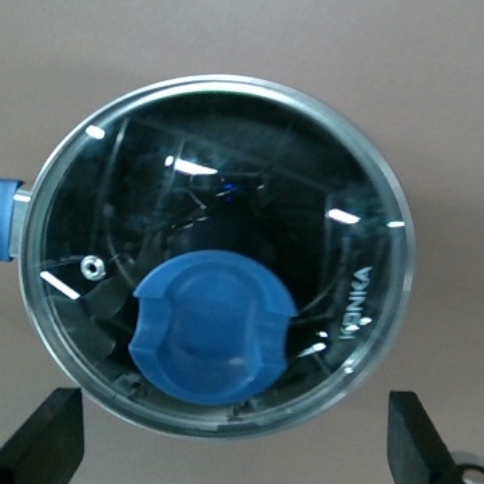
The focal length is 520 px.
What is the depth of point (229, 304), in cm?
19.1
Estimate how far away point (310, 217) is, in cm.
23.2
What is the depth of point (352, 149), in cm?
22.0
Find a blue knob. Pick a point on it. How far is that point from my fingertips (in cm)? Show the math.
Where the fingertips would meet: at (237, 400), depth ≈ 16.4 cm
Blue knob: at (210, 326), depth ≈ 19.3 cm
Forward = object depth − fingertip depth = 19.3 − 16.4 = 2.9 cm
Right of the fingertips ≈ -1.2 cm
Down from the fingertips ≈ -1.7 cm
Straight-line distance = √(forward² + right² + down²) = √(2.9² + (-1.2)² + (-1.7)²) = 3.6 cm
